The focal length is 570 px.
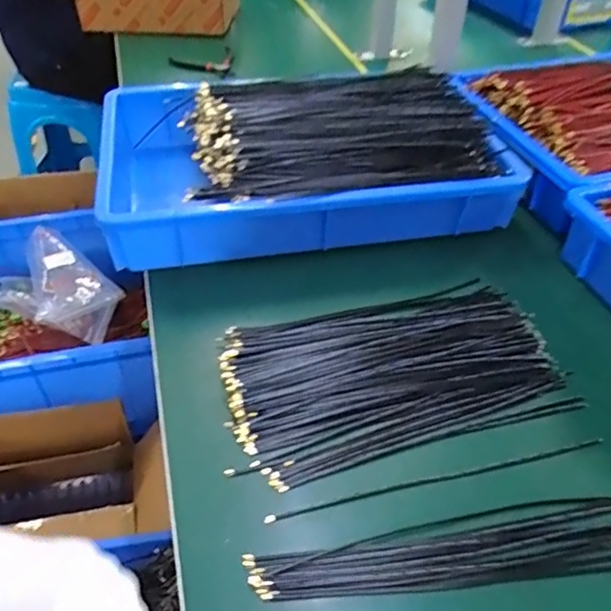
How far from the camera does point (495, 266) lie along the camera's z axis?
1.986ft

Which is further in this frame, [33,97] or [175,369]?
[33,97]

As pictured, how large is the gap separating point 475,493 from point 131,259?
37.7cm

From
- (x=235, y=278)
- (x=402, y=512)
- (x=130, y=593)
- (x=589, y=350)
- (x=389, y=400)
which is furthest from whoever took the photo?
(x=235, y=278)

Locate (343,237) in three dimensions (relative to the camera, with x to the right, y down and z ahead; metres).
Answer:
(0.040, -0.072, 0.603)

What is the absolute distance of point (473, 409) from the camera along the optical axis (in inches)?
18.49

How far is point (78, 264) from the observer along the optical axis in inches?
43.91

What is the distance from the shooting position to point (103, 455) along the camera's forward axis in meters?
1.017

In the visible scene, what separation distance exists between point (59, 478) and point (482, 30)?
3.922 feet

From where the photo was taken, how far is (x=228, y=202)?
0.555 m

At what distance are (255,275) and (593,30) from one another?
1008 millimetres

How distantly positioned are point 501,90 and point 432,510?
1.759ft

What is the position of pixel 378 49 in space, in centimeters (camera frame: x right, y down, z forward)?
(12.9, -45.5, 101.7)

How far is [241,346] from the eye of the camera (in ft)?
1.645

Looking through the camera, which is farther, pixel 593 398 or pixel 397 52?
pixel 397 52

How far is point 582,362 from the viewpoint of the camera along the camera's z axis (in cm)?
51.1

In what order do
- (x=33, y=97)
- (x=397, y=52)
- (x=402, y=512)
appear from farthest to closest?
(x=33, y=97)
(x=397, y=52)
(x=402, y=512)

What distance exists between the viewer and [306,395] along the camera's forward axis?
46.2 centimetres

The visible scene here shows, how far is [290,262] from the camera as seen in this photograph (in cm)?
61.6

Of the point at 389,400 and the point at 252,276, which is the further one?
the point at 252,276

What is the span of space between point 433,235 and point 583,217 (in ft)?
0.488

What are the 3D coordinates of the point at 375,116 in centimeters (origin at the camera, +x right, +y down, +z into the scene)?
(7.6, -20.5, 62.1)

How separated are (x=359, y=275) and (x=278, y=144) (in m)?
0.161
